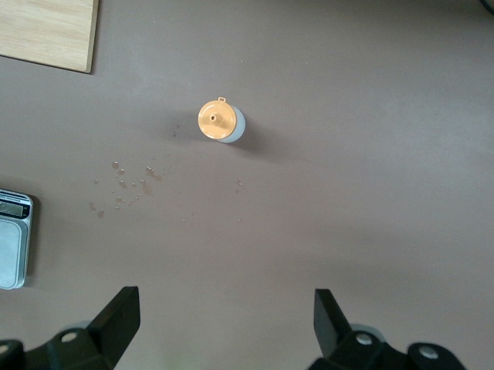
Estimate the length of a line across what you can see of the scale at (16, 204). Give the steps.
Actual size ≈ 19.5 cm
Opposite edges: (16, 193), (16, 287)
Size in the image = 287 − 193 = 94 px
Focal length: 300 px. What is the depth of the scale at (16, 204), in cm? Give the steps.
Distance from the camera = focal length × actual size / size in the image = 300 × 19.5 / 94 = 62.2 cm
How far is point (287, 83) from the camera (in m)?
0.55
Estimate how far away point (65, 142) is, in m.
0.58
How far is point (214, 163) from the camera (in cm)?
58.3
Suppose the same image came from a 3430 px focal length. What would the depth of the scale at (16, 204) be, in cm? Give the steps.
Distance from the camera = focal length × actual size / size in the image = 3430 × 19.5 / 94 = 711.5 cm
